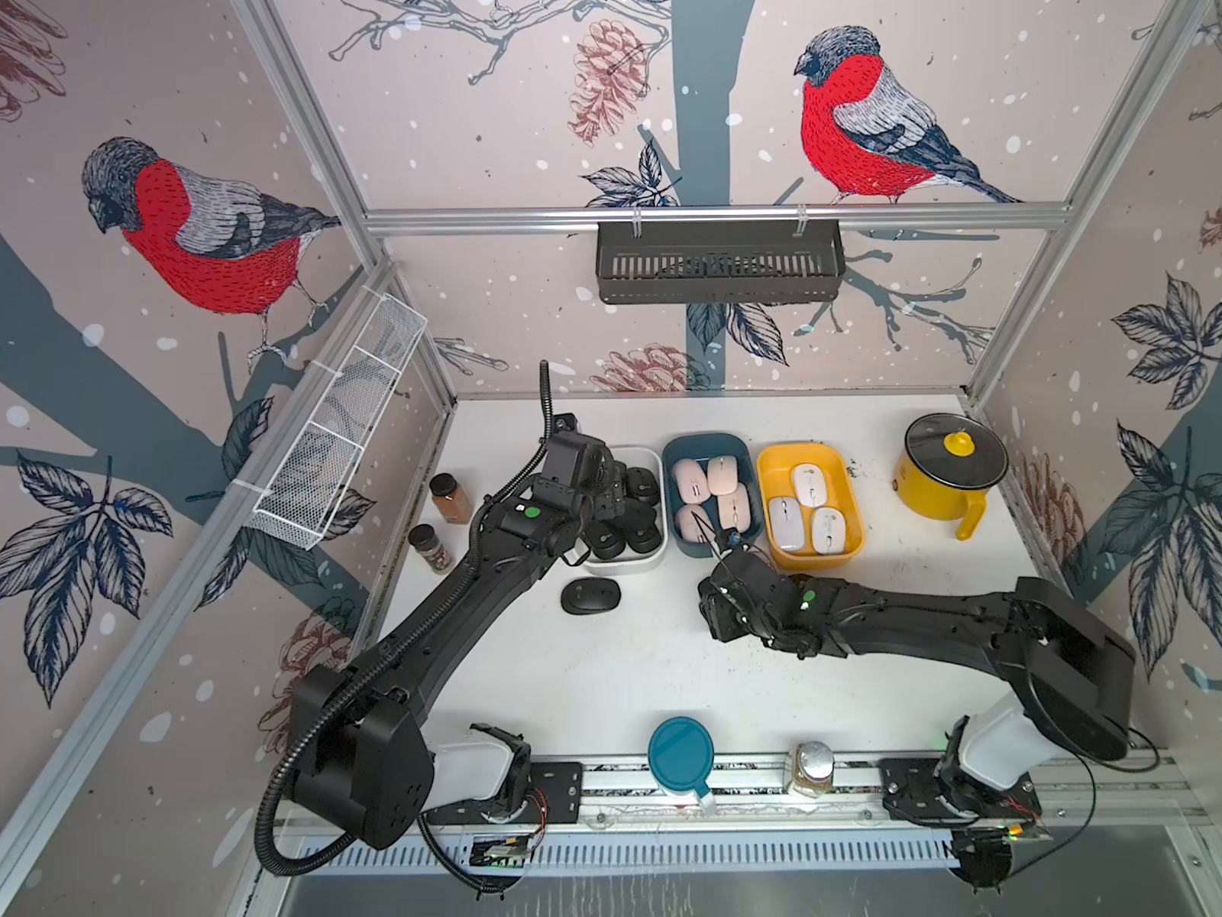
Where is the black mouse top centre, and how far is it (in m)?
(642, 536), 0.972 m
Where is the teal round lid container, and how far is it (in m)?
(681, 749), 0.715 m
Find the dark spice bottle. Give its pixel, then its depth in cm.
(420, 536), 89.3 cm
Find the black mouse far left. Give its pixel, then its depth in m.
(580, 595), 0.904 m
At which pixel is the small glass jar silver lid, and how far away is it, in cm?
(814, 762), 67.4 cm
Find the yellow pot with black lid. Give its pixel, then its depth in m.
(945, 466), 0.960 m
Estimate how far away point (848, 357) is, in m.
1.215
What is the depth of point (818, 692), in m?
0.836
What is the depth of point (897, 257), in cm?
103.3
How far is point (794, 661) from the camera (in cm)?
87.0
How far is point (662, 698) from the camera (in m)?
0.838
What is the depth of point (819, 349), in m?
1.204
